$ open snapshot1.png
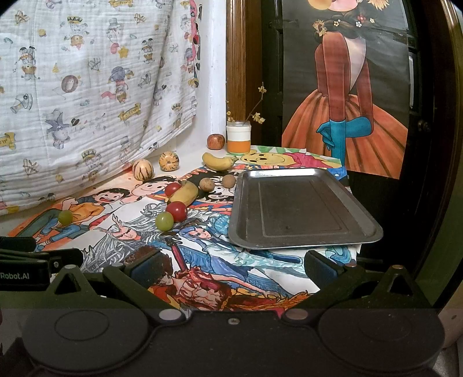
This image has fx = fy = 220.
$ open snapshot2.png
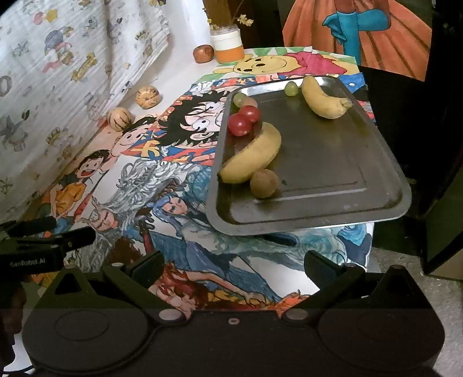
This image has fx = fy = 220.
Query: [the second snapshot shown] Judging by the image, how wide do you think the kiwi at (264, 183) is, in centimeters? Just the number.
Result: 2.9
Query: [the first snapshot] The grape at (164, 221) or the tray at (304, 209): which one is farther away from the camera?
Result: tray
